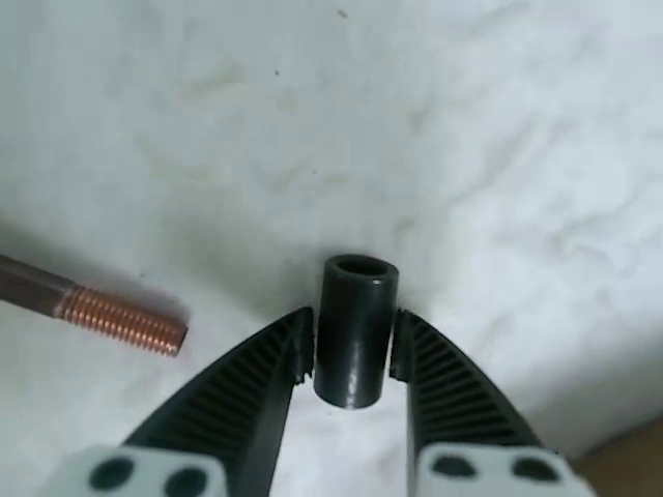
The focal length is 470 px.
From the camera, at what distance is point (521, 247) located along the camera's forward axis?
0.118 metres

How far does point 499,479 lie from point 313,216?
0.068 meters

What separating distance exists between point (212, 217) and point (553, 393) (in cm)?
10.4

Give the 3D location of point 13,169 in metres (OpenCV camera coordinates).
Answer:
(-0.075, -0.018, 0.107)

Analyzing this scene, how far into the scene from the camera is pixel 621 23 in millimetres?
104

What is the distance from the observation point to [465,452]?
0.251 ft

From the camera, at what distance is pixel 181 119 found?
4.15 inches

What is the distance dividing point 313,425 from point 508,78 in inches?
4.03

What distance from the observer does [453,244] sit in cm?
11.7

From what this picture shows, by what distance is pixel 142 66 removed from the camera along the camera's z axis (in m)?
0.102

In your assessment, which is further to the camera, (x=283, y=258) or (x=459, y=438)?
(x=283, y=258)

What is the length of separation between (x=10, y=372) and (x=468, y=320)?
0.121 metres

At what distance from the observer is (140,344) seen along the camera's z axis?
0.374 ft

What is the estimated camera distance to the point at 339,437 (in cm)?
13.3

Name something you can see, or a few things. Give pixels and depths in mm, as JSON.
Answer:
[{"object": "black sleeve", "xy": [354, 312], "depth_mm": 107}]

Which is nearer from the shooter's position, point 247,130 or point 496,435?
point 496,435

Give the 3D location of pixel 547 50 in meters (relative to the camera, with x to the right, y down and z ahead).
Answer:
(0.046, -0.044, 0.105)
